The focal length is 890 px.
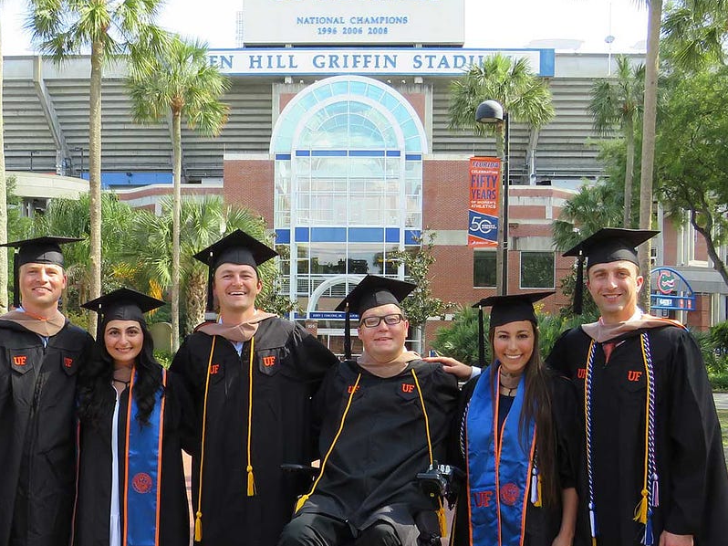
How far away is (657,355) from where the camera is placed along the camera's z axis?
11.8 ft

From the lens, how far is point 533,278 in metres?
46.7

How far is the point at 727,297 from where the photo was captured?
54.5 meters

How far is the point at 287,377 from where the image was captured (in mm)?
3964

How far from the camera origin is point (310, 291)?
1688 inches

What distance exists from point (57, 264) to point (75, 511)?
1145 millimetres

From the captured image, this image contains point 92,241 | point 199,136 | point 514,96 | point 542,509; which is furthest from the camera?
point 199,136

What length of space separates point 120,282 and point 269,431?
28.4 m

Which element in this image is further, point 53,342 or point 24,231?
point 24,231

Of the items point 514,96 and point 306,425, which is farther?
point 514,96

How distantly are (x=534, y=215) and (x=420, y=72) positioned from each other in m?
10.6

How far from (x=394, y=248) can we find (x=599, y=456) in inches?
1554

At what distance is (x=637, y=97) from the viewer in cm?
3128

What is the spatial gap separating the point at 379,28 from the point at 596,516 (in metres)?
51.8

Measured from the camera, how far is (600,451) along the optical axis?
3.59 meters

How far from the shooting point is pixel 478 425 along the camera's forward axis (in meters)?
3.55

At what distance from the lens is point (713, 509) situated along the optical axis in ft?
11.4

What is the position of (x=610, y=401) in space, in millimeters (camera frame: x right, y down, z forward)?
(988, 517, 3600)

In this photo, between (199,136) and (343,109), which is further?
(199,136)

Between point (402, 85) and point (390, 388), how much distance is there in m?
50.0

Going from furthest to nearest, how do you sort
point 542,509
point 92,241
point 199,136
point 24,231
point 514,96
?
point 199,136 > point 24,231 > point 514,96 > point 92,241 > point 542,509

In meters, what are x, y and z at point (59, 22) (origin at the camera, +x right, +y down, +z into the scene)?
(-7.11, -5.83, 20.88)

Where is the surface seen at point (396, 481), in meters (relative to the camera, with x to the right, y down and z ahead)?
(0.13, 0.81, 3.42)
